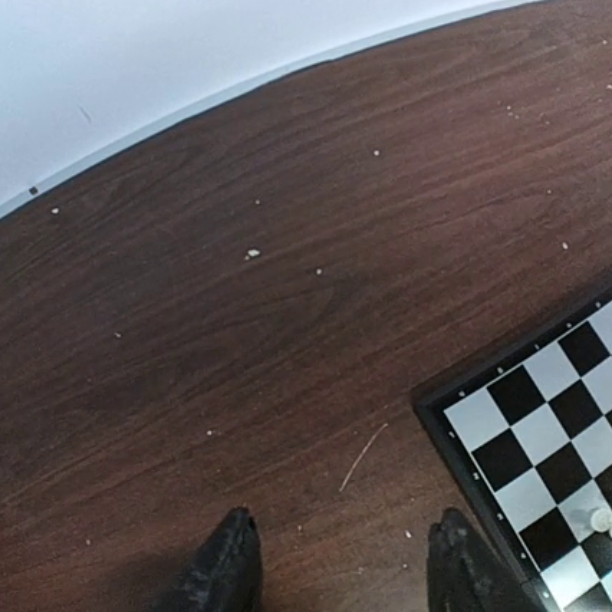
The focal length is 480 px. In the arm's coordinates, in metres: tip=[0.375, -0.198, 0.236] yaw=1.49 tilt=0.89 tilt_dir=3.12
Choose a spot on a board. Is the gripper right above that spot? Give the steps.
Board: pixel (542, 397)
Where the gripper would land: (366, 515)
Gap right in the image: about 0.121 m
Gap up in the image: about 0.072 m
Image right, in the arm's axes = (cos(yaw), sin(yaw)) = (cos(1.49), sin(1.49)) = (0.081, 0.997)
Image up, in the arm's axes = (-sin(yaw), cos(yaw)) = (-0.997, 0.081)
Move = gap right * image right + gap up * image up = 0.121 * (0.081, 0.997) + 0.072 * (-0.997, 0.081) = (-0.062, 0.126) m
Goal = tip + move = (0.375, -0.198) + (-0.062, 0.126) = (0.313, -0.072) m
Distance to move = sqrt((-0.062)^2 + 0.126^2) = 0.140 m
Lined up (within 0.02 m)? 0.140 >= 0.02, so no
